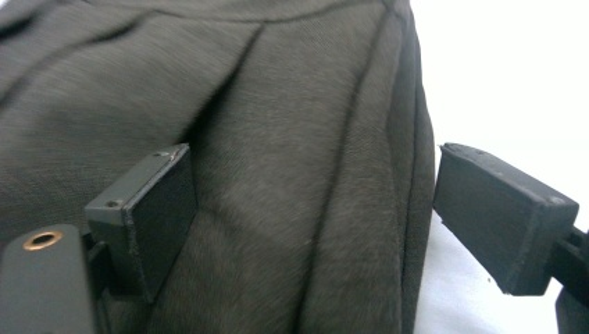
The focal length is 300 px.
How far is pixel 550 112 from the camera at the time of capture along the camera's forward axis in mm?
129

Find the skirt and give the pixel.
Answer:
(278, 105)

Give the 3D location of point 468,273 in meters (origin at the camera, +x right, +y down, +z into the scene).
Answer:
(0.062, 0.038, 0.107)

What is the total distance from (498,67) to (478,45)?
0.056ft

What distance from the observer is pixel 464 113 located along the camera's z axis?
0.136 m

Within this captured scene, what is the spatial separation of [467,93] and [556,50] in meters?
0.049

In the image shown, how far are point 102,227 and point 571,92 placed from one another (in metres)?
0.182

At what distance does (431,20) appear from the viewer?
17.0 cm

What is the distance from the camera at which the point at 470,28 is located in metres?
0.160

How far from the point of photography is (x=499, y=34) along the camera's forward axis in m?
0.154

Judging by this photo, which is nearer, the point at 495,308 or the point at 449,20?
the point at 495,308

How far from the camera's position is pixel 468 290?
0.104m

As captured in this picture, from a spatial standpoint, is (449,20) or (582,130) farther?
(449,20)

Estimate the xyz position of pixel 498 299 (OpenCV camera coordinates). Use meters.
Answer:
(0.069, 0.045, 0.102)

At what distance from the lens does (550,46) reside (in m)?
0.145

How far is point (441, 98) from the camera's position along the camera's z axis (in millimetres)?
141

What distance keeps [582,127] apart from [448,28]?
7.9cm
